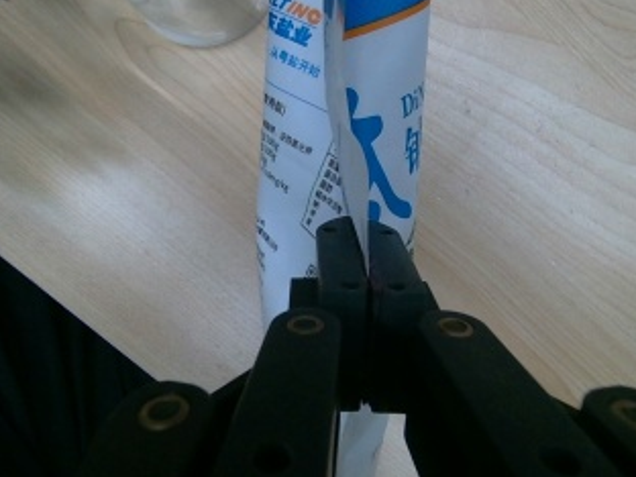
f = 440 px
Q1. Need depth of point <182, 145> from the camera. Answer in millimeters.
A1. 233

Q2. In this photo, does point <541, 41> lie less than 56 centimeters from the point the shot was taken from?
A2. Yes.

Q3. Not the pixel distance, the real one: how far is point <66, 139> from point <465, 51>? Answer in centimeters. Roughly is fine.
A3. 21

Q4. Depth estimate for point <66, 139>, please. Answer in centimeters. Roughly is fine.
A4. 24

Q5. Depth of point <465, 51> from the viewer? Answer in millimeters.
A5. 226

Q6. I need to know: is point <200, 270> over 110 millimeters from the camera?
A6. Yes.

